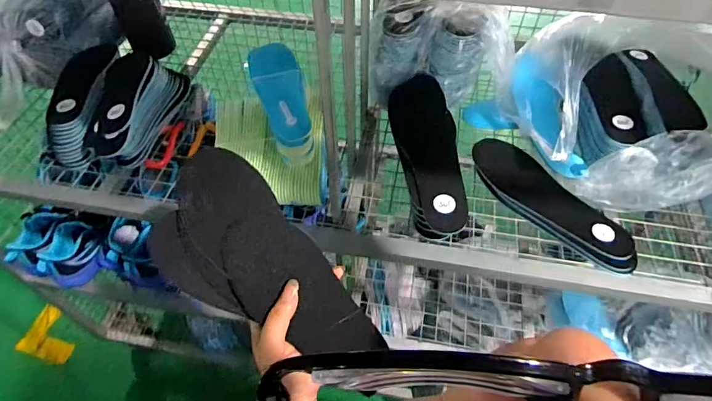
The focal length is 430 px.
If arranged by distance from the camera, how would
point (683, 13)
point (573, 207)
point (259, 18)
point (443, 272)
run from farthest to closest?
point (443, 272) → point (259, 18) → point (573, 207) → point (683, 13)

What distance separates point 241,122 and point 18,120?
43.6 cm

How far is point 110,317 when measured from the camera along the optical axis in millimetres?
1236

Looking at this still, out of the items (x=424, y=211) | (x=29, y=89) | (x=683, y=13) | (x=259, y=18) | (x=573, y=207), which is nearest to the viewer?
(x=683, y=13)

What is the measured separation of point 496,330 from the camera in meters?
1.051

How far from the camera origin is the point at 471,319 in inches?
42.16

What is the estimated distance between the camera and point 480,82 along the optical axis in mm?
707

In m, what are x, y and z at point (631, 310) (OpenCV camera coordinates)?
(0.505, 0.200, 0.795)

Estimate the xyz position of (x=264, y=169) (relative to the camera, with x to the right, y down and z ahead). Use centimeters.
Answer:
(-12.4, -4.2, 58.9)

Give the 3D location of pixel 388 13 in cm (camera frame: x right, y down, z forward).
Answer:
(4.9, -28.2, 65.4)

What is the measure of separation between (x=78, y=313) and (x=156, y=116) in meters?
0.758

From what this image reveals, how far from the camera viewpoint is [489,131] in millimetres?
718

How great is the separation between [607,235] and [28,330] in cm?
151.0

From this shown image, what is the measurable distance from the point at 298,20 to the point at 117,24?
1.132ft

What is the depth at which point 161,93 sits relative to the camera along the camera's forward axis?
700mm

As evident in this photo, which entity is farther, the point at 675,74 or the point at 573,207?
the point at 675,74

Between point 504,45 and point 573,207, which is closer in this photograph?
point 573,207

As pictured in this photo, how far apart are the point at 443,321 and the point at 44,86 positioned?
96.6cm

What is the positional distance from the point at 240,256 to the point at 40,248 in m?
0.733

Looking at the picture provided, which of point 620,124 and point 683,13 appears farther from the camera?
point 620,124

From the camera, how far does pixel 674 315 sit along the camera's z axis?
76.3 cm

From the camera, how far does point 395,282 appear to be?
3.651ft

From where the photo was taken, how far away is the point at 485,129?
0.719 metres
